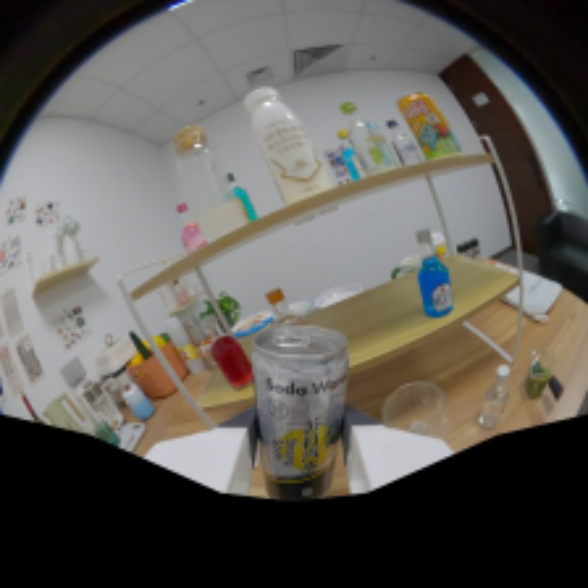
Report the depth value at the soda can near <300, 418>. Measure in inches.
3.7 in
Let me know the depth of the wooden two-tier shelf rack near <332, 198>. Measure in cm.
18.0 cm
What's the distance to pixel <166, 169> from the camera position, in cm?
177.0 cm
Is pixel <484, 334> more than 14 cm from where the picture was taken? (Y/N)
Y
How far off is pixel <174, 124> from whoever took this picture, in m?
1.469 m
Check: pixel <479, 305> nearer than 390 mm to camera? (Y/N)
Y
